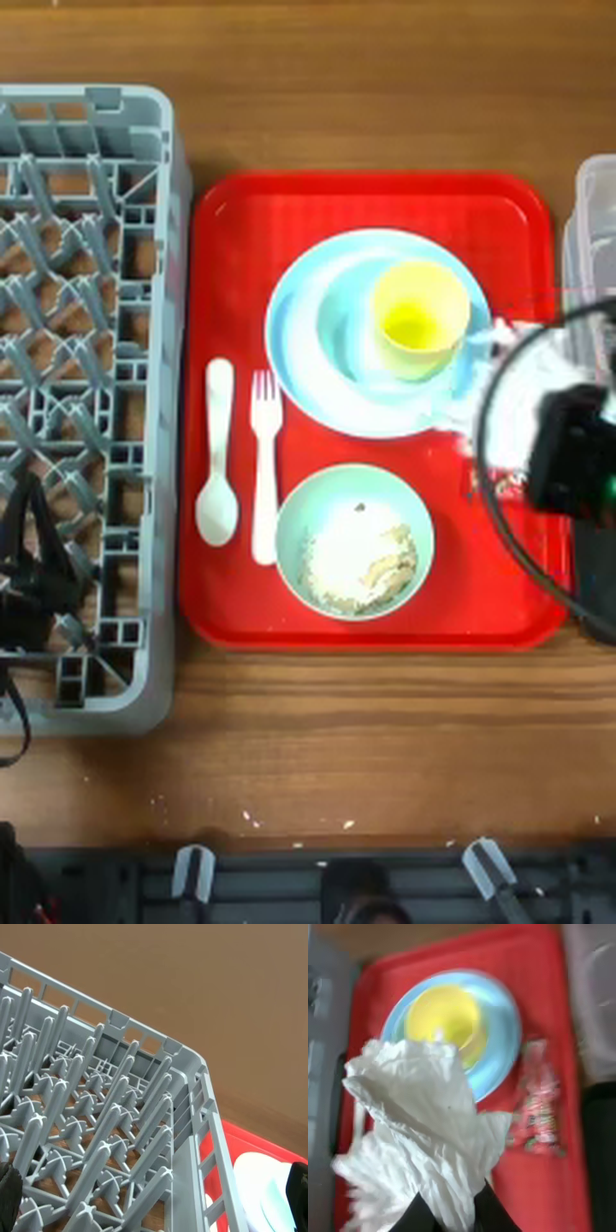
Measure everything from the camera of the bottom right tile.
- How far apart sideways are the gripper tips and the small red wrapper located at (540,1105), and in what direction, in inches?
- Right: 3.5 in.
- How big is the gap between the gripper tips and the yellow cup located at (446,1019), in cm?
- 20.4 cm.
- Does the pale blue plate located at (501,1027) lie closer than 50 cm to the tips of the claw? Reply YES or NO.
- YES.
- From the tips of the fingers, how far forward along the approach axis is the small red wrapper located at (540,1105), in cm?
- 18.6 cm.
